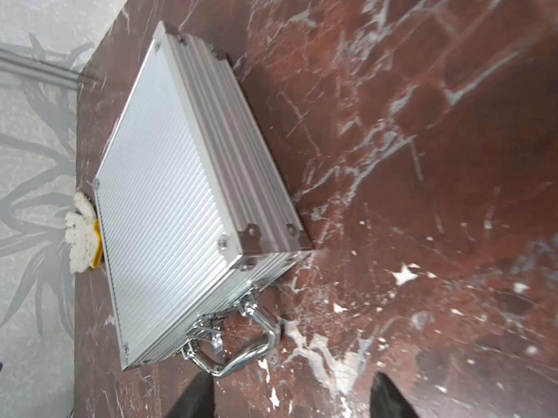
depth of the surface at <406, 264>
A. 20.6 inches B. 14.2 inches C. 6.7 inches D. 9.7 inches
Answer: C.
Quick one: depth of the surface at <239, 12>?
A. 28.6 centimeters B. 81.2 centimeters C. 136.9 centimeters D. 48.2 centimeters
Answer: A.
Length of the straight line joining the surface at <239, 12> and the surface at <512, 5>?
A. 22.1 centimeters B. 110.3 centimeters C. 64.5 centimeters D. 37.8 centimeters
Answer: A.
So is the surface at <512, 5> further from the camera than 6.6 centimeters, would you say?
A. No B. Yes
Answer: B.
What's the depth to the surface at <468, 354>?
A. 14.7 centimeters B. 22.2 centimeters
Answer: A.
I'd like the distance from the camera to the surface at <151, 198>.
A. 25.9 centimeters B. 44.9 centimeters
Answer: A.
